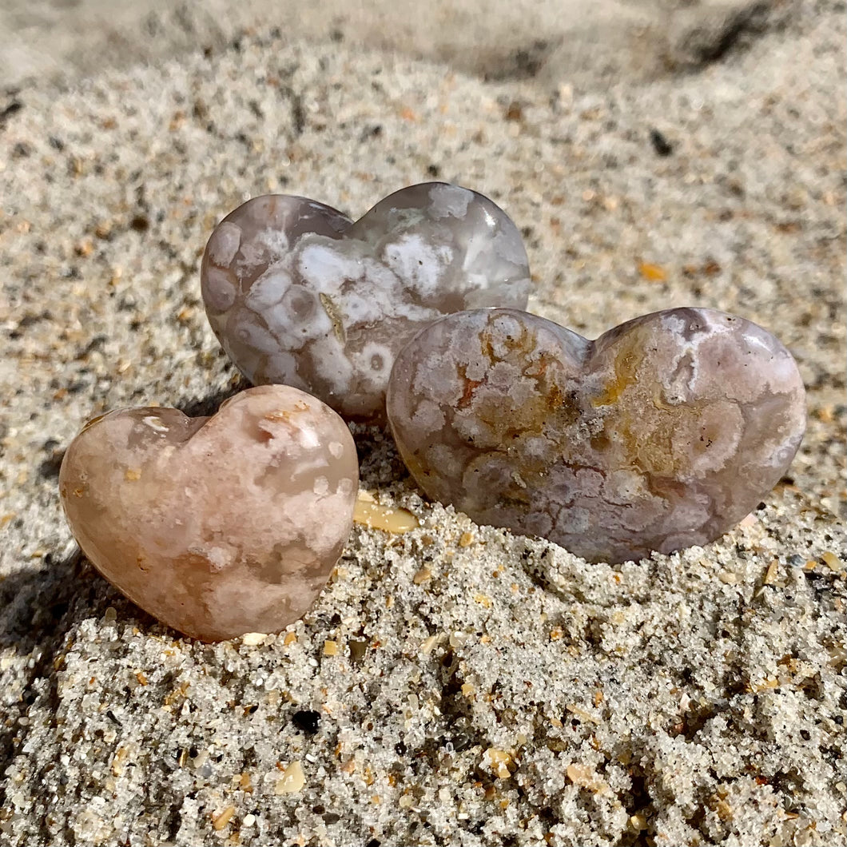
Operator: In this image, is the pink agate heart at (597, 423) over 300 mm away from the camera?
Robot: No
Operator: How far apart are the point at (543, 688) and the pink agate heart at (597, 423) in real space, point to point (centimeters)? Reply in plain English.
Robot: From the point at (543, 688) to the pink agate heart at (597, 423) it is 3.4 cm.
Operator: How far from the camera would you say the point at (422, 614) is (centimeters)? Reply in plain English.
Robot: The z-distance from the camera to the point at (422, 614) is 16.4 cm.
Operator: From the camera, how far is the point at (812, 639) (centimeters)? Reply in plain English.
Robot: From the viewpoint of this photo, the point at (812, 639) is 16.3 cm away.
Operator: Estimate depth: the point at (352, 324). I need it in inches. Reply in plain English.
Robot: The camera is separated from the point at (352, 324) by 7.0 in.
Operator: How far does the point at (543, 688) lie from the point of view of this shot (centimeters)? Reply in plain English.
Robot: The point at (543, 688) is at a depth of 15.7 cm.
